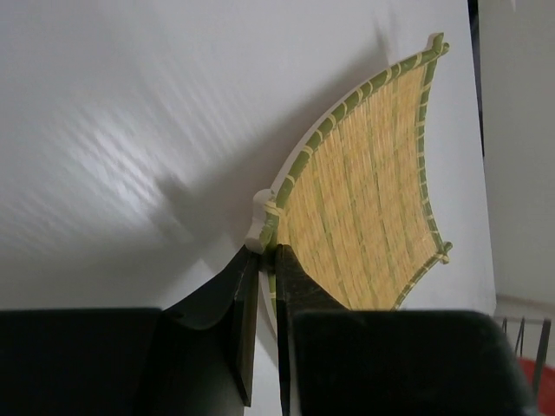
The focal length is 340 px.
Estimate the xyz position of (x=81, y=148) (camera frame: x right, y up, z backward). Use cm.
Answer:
(-6.3, 2.0, -10.7)

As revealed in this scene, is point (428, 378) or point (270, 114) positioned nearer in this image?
point (428, 378)

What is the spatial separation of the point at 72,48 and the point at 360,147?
0.160 meters

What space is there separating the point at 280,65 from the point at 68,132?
4.11 inches

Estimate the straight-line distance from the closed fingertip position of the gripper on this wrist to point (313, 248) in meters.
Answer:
0.048

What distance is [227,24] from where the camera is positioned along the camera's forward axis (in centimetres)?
14.2

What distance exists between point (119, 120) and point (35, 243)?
1.84 inches

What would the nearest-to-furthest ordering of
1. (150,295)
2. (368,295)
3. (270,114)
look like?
(150,295) → (270,114) → (368,295)

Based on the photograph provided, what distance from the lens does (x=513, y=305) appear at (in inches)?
36.25

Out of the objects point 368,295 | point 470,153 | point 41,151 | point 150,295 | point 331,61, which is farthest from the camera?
point 470,153

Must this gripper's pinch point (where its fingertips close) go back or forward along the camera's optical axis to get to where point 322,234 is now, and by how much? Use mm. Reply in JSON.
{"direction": "forward", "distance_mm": 46}

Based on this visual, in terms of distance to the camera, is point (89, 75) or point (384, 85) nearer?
point (89, 75)

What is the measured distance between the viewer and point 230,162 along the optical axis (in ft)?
0.501

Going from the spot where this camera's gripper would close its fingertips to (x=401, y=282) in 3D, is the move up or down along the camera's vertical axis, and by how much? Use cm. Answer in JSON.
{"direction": "down", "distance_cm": 4.6}

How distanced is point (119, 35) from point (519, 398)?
133 millimetres

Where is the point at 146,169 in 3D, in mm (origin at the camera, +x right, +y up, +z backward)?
(-49, 16, -124)

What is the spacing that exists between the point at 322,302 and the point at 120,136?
87 mm

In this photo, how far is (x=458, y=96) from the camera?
405mm

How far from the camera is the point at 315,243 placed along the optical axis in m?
0.191

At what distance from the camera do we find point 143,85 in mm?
119

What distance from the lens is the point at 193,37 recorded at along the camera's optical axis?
0.431 feet

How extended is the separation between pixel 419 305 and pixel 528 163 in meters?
0.371

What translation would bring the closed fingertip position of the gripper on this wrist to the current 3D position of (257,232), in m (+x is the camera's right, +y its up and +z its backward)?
(-0.003, 0.008, 0.012)

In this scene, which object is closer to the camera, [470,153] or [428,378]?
[428,378]

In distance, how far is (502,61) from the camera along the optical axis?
464 millimetres

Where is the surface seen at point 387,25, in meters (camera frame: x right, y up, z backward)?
(0.079, 0.138, -0.247)

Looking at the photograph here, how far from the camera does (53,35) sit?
0.098m
